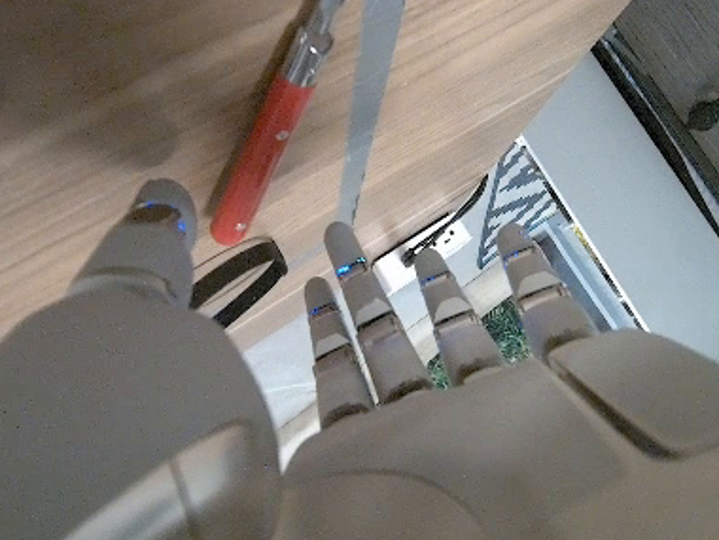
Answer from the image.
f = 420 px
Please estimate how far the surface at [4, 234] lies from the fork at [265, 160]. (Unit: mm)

89

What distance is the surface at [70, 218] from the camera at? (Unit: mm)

149

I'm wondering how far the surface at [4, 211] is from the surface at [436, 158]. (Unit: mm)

289

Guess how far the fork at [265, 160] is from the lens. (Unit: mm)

164

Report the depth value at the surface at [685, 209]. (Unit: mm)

1598

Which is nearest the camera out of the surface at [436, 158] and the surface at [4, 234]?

surface at [4, 234]

